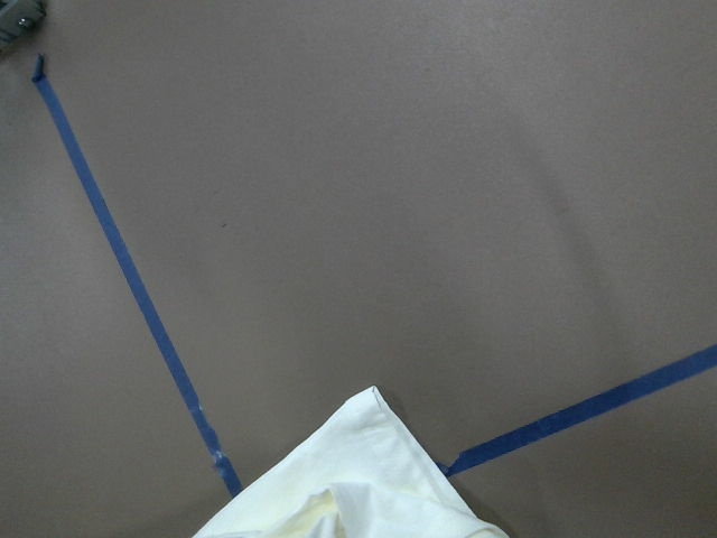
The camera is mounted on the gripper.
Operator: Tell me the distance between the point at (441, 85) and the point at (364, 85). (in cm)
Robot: Best guess: 4.4 cm.
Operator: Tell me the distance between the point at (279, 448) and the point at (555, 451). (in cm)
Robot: Best guess: 15.7 cm.
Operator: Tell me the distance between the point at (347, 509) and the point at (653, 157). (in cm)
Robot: Best guess: 25.1 cm.
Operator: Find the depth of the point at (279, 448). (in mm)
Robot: The depth is 312 mm.
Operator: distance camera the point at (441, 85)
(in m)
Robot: Somewhere near 0.285 m.
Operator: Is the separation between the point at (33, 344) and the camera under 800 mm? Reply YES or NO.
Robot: YES
